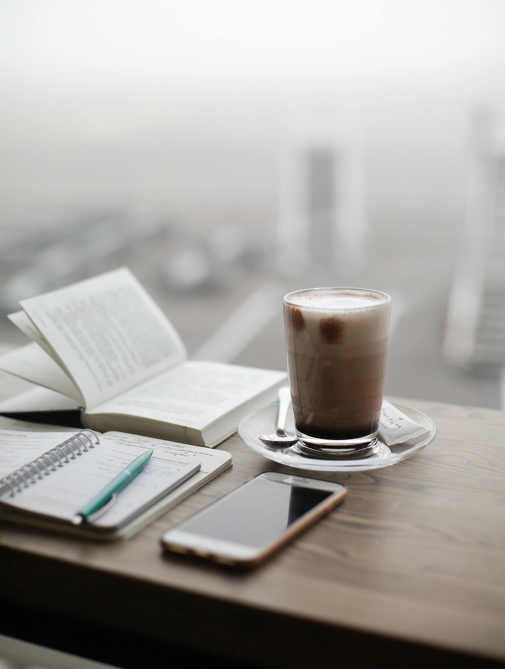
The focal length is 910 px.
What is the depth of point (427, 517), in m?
0.62
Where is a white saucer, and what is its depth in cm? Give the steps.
Pixel: (327, 465)
Edges: (240, 437), (427, 445)
Size in pixels = √((427 - 240)² + (445 - 437)²) = 187 px
Physical size ≈ 14.3 cm
Depth = focal length × physical size / size in pixels = 910 × 14.3 / 187 = 69.6 cm
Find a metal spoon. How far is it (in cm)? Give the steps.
Pixel: (281, 423)
Edges: (277, 445), (286, 388)
Size in pixels = √((286 - 277)² + (445 - 388)²) = 58 px
Physical size ≈ 4.6 cm
Depth = focal length × physical size / size in pixels = 910 × 4.6 / 58 = 72.2 cm
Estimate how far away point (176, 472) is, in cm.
66.1
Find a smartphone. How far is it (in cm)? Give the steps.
Pixel: (254, 519)
Edges: (167, 550), (344, 486)
Size in pixels = √((344 - 167)² + (550 - 486)²) = 188 px
Physical size ≈ 12.4 cm
Depth = focal length × physical size / size in pixels = 910 × 12.4 / 188 = 60.0 cm
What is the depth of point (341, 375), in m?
0.68
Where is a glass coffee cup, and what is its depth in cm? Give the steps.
Pixel: (336, 368)
Edges: (336, 289), (337, 457)
Size in pixels = √((337 - 336)² + (457 - 289)²) = 168 px
Physical size ≈ 12.8 cm
Depth = focal length × physical size / size in pixels = 910 × 12.8 / 168 = 69.3 cm
